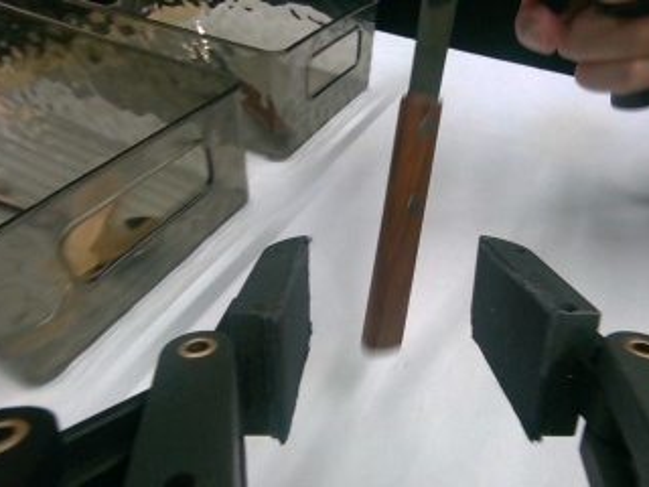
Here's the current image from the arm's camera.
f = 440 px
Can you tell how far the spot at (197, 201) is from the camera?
23.0 cm
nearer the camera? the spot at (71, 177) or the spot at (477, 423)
the spot at (477, 423)
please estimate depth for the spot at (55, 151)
30.4 cm
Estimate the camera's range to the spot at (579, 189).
30.1 cm
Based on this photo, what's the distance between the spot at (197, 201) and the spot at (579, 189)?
25.7 cm
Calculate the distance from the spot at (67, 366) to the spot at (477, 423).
17.6 cm
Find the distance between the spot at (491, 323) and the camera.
9.0 cm
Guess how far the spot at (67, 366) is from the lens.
19.3 cm
